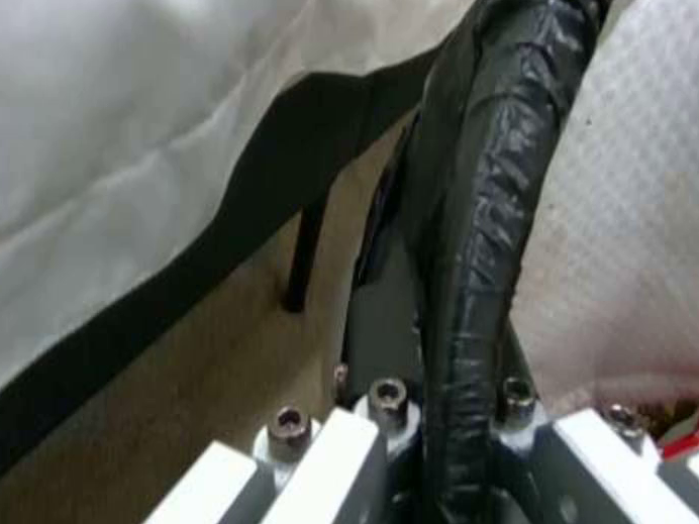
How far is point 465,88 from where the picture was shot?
10.6 cm

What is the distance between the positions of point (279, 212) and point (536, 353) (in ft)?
0.922

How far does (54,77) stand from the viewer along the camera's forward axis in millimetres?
105

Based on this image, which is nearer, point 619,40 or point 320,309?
point 619,40

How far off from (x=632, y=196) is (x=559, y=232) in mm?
18

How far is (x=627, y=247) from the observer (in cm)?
12.1

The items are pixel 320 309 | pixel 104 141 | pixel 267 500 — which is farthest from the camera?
pixel 320 309

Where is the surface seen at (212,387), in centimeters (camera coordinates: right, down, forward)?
(-14.6, 10.1, 53.2)

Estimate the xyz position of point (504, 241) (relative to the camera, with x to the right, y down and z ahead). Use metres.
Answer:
(0.028, -0.003, 0.088)

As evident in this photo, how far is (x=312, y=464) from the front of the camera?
78 mm

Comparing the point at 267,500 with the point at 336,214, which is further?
the point at 336,214

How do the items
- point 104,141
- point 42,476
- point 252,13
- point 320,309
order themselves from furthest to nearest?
1. point 320,309
2. point 42,476
3. point 252,13
4. point 104,141

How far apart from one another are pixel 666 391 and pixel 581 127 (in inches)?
3.20

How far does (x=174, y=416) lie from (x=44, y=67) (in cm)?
44.3

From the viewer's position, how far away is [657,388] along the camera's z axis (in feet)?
0.483

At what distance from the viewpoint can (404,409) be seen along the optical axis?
9.2 cm

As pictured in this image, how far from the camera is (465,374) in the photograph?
3.43 inches

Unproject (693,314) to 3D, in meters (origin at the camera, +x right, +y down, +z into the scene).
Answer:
(0.094, 0.011, 0.129)

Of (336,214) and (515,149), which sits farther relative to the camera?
(336,214)

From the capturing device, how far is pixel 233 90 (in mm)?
163

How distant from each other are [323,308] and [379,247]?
0.503 meters

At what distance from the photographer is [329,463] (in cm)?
7.8
